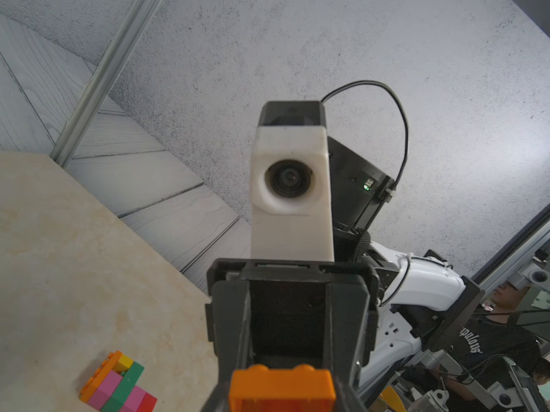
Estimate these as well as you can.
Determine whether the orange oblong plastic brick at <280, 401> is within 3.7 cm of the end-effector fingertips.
yes

